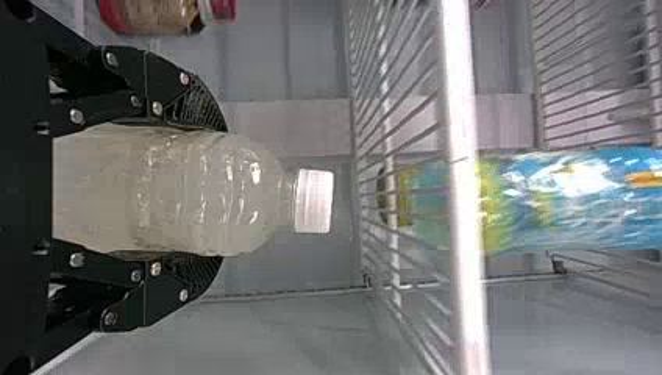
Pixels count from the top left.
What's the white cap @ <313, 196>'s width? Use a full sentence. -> To grasp the white cap @ <313, 196>, the gripper must open about 0.017 m.
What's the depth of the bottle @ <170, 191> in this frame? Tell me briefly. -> The scene depth at the bottle @ <170, 191> is 0.141 m.
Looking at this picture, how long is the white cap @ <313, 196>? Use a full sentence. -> Based on the photo, the length of the white cap @ <313, 196> is estimated at 0.029 m.
